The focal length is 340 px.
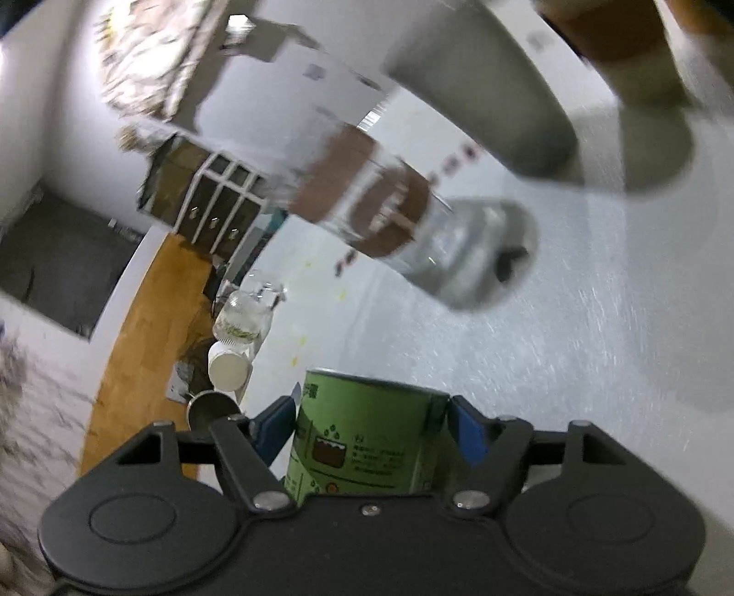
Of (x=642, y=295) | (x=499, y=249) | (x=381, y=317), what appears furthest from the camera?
(x=381, y=317)

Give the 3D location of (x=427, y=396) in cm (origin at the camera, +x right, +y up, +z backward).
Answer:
(1.9, -2.8, -11.8)

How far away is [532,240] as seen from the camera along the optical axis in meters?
0.178

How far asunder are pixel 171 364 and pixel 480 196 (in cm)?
132.5

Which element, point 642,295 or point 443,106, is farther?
point 443,106

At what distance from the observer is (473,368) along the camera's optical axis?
0.181 meters

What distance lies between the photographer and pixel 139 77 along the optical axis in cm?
77.9

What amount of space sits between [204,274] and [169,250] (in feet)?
0.724

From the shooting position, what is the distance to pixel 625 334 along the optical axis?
0.382ft

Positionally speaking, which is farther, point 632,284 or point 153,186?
point 153,186

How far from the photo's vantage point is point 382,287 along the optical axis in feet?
0.950

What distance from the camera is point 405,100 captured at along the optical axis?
45.2cm

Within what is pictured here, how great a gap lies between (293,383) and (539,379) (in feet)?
0.894

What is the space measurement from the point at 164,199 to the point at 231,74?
0.557 meters

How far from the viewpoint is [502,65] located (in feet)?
0.428

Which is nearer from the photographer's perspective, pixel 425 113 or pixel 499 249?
pixel 499 249

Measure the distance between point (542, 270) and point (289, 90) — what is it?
1182 mm

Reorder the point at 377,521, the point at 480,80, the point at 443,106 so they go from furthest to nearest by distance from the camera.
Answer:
the point at 443,106
the point at 480,80
the point at 377,521

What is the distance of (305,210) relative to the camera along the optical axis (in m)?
0.217

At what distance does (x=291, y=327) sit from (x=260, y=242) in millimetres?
838

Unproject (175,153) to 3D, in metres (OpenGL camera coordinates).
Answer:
(-0.737, 0.606, -0.992)

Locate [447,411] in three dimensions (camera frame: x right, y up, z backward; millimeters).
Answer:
(28, -37, -129)

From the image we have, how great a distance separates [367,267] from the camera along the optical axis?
0.326 m
